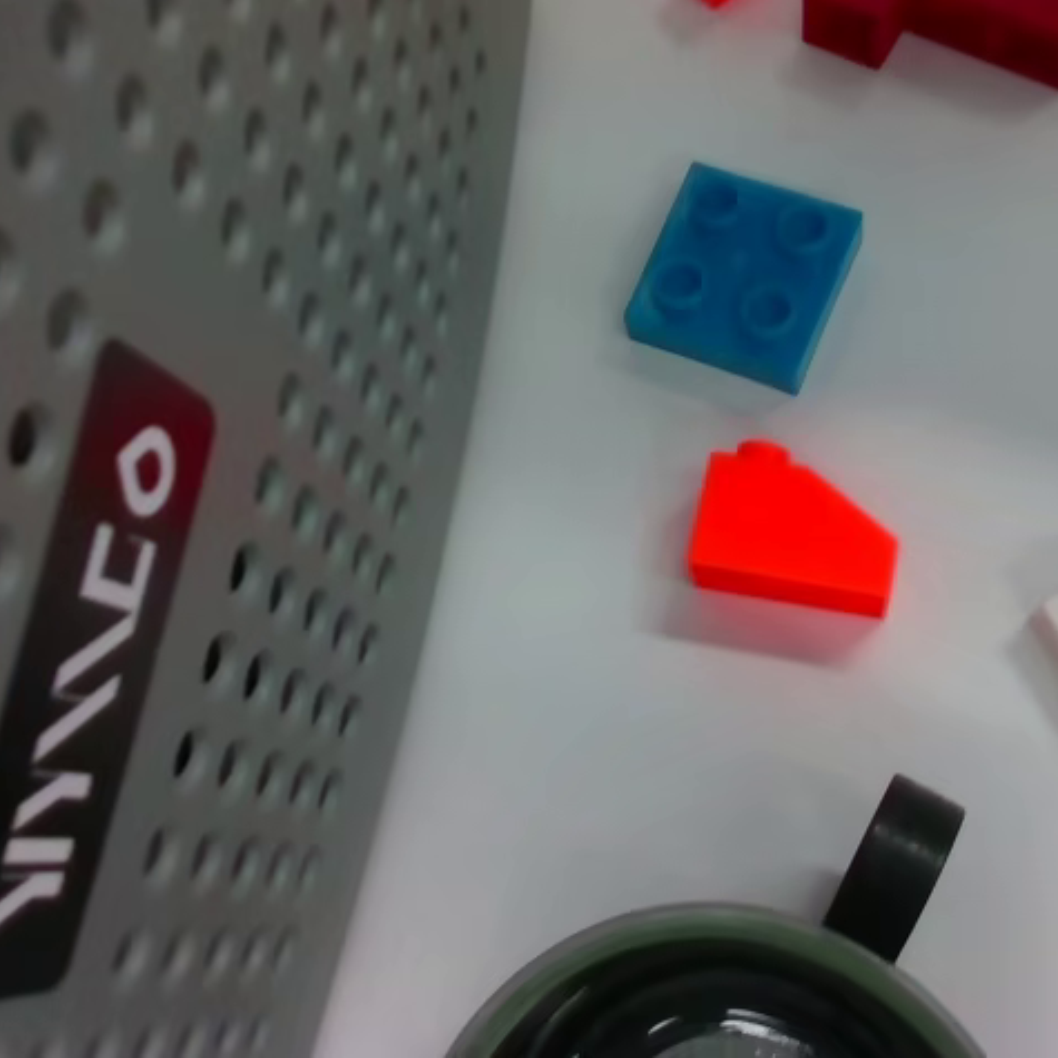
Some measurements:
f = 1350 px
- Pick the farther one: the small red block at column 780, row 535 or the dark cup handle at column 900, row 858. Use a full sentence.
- When the small red block at column 780, row 535 and the dark cup handle at column 900, row 858 are compared by camera distance, the farther is the small red block.
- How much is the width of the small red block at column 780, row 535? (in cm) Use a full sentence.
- The small red block at column 780, row 535 is approximately 2.1 centimetres in width.
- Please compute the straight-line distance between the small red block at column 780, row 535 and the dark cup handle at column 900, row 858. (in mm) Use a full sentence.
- From the small red block at column 780, row 535 to the dark cup handle at column 900, row 858 it is 57 millimetres.
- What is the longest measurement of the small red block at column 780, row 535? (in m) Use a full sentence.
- The true length of the small red block at column 780, row 535, not its pixel size, is 0.031 metres.
